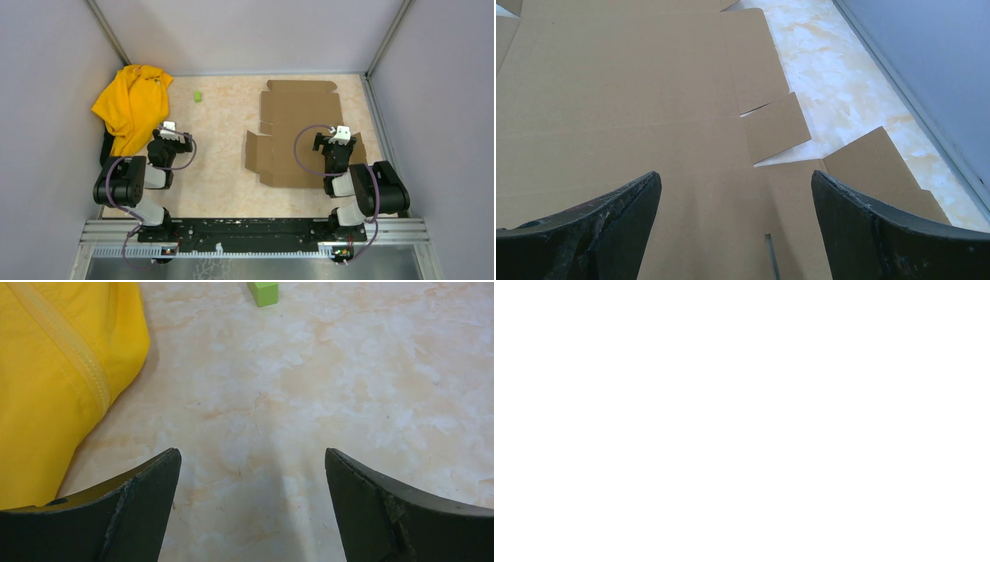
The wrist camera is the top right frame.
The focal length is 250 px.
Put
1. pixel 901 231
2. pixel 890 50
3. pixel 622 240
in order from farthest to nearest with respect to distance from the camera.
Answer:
pixel 890 50 → pixel 622 240 → pixel 901 231

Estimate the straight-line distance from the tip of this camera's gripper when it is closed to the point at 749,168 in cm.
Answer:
8.2

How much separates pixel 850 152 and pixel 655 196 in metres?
0.17

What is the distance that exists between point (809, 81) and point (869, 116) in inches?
3.05

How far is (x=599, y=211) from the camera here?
0.09 meters

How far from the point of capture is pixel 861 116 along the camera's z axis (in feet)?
0.90

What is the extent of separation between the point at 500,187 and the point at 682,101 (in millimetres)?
170

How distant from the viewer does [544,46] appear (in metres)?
0.30

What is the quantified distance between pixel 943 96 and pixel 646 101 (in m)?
0.35

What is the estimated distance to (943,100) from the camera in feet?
1.00

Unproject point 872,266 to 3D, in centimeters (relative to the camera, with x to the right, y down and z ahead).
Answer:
(4.3, 4.1, 8.3)

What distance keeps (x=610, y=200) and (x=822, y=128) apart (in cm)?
21.6

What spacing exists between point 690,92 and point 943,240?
0.26m

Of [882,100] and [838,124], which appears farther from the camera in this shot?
[882,100]

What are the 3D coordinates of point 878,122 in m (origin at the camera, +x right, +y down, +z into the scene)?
(0.146, -0.021, 0.271)

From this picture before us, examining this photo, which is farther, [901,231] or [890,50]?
[890,50]

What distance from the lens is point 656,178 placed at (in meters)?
0.14

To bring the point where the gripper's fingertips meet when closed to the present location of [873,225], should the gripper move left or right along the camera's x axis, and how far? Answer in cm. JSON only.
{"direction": "right", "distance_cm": 4.7}

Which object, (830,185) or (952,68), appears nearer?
(830,185)

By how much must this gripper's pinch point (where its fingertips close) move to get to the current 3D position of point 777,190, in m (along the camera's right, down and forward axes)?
(0.034, 0.022, 0.071)

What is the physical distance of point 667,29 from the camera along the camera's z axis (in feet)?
1.10

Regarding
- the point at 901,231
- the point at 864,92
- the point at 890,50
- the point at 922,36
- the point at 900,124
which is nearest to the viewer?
the point at 901,231

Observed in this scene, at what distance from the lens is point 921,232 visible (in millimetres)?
64

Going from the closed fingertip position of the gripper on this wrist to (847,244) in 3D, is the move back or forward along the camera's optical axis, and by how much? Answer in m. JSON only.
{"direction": "back", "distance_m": 0.048}

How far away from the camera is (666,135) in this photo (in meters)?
0.24

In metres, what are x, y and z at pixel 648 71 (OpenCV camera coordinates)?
(-0.109, -0.081, 0.289)

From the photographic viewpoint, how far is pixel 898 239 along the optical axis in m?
0.07
